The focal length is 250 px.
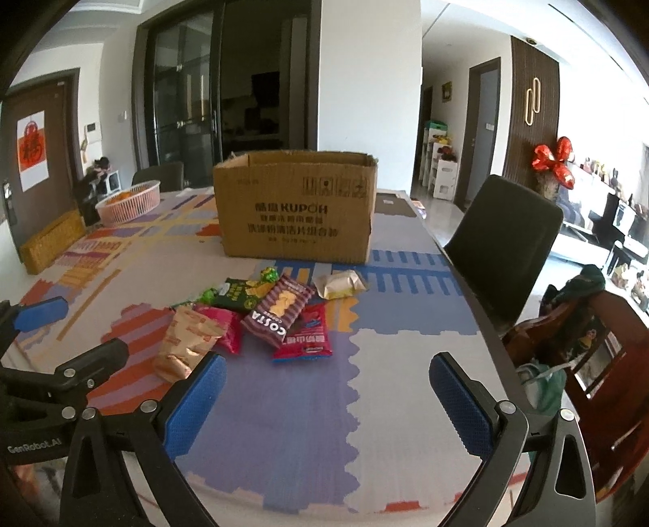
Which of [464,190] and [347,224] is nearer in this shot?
[347,224]

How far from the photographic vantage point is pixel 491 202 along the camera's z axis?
679 millimetres

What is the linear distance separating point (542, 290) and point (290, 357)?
88.34 inches

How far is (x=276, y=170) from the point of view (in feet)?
0.991

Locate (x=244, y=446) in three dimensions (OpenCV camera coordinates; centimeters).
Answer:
(-6.7, 13.4, 16.0)

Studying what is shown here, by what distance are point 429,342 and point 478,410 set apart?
0.209 meters

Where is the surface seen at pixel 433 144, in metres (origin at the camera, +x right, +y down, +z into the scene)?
(1.668, -2.143, 3.300)

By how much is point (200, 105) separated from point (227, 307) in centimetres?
189.0

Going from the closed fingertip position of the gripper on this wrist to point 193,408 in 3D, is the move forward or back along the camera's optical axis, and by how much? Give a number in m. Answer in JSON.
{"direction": "back", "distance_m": 0.058}

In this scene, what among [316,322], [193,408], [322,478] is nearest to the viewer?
[193,408]

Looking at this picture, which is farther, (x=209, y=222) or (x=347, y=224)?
(x=209, y=222)

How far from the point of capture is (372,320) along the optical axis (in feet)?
0.944

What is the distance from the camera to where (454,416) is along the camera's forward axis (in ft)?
0.250

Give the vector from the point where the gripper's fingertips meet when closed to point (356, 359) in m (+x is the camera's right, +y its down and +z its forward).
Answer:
(0.027, 0.044, 0.112)

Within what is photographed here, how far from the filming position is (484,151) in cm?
262.5

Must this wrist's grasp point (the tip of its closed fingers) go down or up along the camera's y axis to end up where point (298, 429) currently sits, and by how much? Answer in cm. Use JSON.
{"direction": "down", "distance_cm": 8.7}

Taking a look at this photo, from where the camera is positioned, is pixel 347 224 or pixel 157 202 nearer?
pixel 347 224

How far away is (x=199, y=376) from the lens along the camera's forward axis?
80 mm

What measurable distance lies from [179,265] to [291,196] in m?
0.230

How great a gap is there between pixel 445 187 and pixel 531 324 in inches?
140.18

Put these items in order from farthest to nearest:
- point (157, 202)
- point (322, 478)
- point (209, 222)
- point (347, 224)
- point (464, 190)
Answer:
point (464, 190) > point (157, 202) > point (209, 222) > point (347, 224) > point (322, 478)

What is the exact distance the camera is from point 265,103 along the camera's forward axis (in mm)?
2938

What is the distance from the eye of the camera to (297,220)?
0.344 m

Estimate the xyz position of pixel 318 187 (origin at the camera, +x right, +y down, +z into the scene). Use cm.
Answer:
(-1.3, -12.0, 31.2)

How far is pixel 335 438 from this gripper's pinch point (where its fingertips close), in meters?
0.101

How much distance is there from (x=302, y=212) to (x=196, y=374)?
0.285 meters

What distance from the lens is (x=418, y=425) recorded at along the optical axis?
7.03 inches
